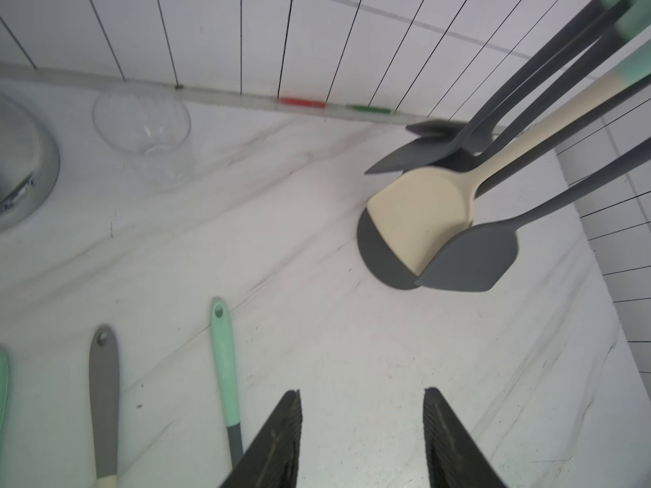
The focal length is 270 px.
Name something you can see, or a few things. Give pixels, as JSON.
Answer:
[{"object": "clear glass", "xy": [141, 122]}]

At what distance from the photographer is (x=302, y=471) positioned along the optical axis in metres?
0.290

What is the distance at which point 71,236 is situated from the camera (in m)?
0.295

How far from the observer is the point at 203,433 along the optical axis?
10.94 inches

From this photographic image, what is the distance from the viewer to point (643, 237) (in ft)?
1.564

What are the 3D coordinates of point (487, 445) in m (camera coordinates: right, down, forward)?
(0.224, 0.261, 0.353)

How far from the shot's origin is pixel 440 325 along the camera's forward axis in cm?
38.5

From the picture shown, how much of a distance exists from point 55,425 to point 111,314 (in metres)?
0.086

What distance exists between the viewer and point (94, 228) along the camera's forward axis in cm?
30.2

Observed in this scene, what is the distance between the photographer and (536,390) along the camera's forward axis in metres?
0.402

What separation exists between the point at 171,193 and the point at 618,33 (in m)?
0.387

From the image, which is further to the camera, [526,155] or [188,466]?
[188,466]

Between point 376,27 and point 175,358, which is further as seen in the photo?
point 376,27

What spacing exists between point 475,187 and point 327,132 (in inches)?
10.03

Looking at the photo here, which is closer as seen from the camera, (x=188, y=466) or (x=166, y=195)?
(x=188, y=466)

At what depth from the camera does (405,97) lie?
47.6cm

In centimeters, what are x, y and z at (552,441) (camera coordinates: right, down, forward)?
(35.2, 28.8, 38.4)

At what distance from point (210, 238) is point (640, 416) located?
80.5cm
